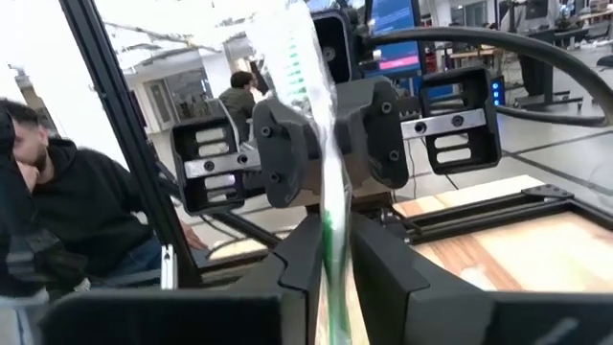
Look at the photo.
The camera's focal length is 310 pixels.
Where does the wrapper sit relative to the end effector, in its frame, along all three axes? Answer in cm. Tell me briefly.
The fingertips need to go 1.9 centimeters to the left, 6.3 centimeters up and 1.7 centimeters forward.
